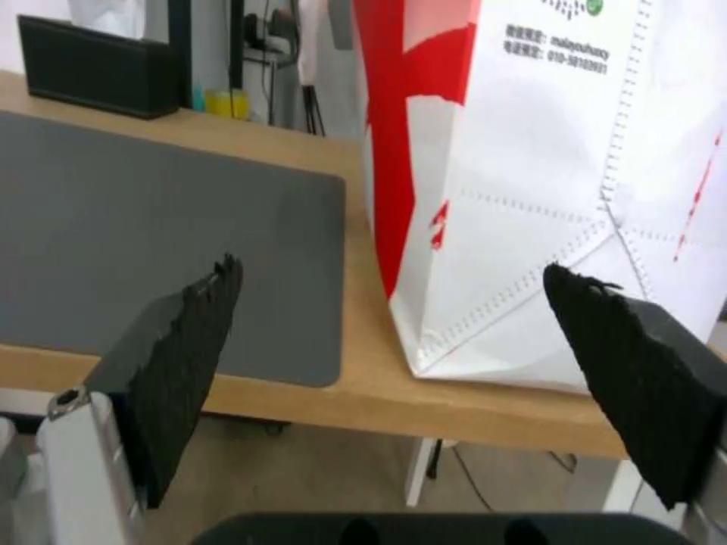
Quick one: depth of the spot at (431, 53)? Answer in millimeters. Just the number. 214
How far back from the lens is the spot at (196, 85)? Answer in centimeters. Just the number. 108.2
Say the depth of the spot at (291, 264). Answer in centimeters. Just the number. 34.5
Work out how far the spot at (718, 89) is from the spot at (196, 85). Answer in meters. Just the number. 1.168
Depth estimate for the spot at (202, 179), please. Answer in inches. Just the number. 18.6
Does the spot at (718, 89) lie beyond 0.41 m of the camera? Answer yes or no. No.
